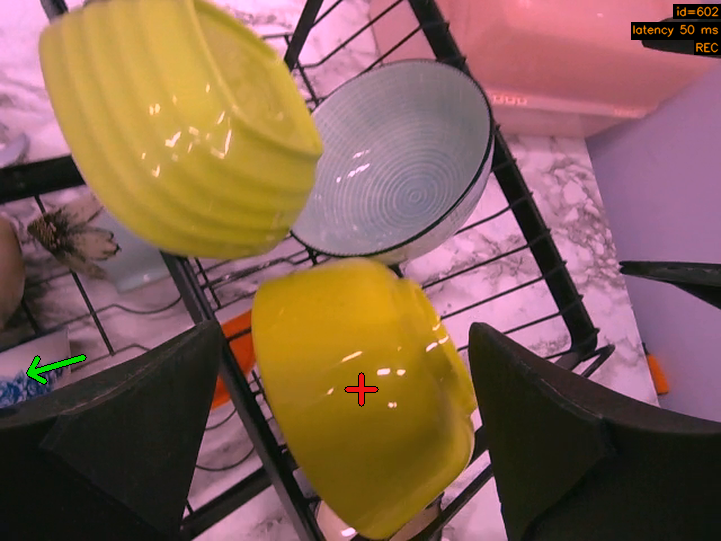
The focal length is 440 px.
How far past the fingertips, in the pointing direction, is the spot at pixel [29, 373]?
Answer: 1.4 inches
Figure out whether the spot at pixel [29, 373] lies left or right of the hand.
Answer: left
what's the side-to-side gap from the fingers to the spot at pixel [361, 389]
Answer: right by 0.2 inches
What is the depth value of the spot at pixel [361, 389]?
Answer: 5.7 inches
